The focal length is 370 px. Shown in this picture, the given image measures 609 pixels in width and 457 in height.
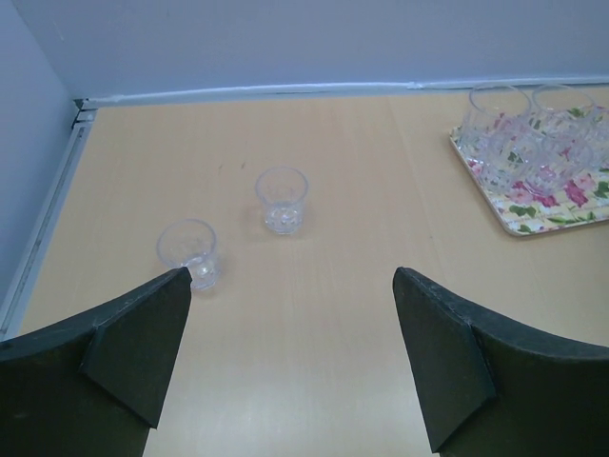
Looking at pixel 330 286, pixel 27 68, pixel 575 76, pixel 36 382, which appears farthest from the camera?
pixel 575 76

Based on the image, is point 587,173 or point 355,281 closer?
point 355,281

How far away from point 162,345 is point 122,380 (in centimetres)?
2.5

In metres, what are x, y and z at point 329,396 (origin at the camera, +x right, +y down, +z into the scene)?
(0.023, 0.167, 0.382)

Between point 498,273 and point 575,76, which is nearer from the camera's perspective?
point 498,273

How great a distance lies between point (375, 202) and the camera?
1.721 feet

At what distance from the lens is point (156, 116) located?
2.045 feet

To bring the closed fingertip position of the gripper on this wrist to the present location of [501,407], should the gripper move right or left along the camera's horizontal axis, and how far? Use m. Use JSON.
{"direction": "right", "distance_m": 0.043}

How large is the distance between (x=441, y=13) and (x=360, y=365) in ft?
1.81

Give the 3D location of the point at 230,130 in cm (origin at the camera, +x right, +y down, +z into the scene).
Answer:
(-12.4, -16.7, 60.5)

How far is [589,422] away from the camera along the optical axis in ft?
0.17

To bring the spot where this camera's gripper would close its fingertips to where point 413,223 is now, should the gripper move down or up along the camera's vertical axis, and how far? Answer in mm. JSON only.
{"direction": "up", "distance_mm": 31}

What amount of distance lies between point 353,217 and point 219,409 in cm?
28.5

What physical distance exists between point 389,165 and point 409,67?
227mm

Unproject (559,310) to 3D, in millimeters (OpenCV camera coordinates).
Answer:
(298, 91, 436)

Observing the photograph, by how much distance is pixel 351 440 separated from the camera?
0.36 meters

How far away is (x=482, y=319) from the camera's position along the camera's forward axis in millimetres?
89

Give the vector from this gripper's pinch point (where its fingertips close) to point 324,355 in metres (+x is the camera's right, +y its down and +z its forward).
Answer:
(0.025, 0.116, 0.257)

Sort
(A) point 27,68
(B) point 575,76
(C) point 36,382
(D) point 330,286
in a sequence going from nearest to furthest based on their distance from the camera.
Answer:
(C) point 36,382 < (D) point 330,286 < (A) point 27,68 < (B) point 575,76

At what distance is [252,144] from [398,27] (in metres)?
0.30

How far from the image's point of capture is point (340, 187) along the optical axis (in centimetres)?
54.0

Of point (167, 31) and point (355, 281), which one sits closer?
point (355, 281)

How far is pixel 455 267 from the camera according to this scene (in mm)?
469

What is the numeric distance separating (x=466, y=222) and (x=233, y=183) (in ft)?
1.09

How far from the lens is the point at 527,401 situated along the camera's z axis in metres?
0.06

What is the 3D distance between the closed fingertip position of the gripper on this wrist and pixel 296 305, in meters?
0.30

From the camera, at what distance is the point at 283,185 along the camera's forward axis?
49.8 cm
